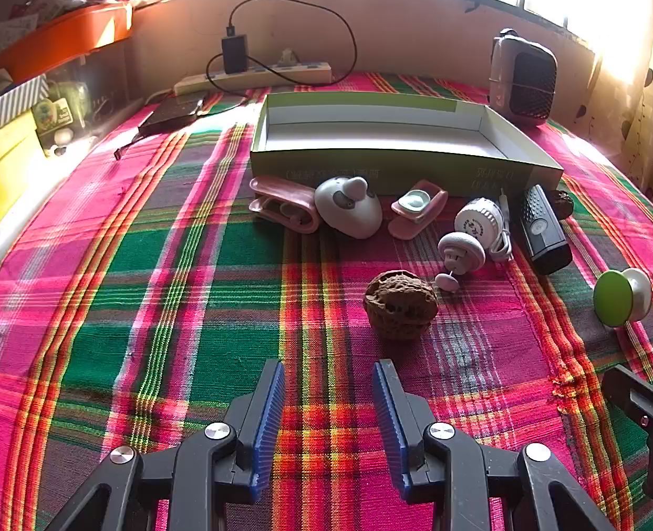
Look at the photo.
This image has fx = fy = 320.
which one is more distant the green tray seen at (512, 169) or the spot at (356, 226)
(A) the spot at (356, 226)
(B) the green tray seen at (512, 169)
B
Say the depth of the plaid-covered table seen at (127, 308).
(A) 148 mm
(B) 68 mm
A
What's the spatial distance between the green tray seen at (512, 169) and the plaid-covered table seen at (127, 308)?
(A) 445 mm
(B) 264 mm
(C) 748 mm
B
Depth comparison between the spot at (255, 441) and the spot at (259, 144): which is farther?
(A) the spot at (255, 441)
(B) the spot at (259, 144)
B
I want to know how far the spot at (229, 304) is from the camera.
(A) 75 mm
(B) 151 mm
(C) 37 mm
B
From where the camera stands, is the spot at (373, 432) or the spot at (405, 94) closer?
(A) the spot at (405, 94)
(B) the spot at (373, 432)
B
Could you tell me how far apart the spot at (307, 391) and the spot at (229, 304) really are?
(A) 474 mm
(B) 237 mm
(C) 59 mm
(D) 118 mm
C
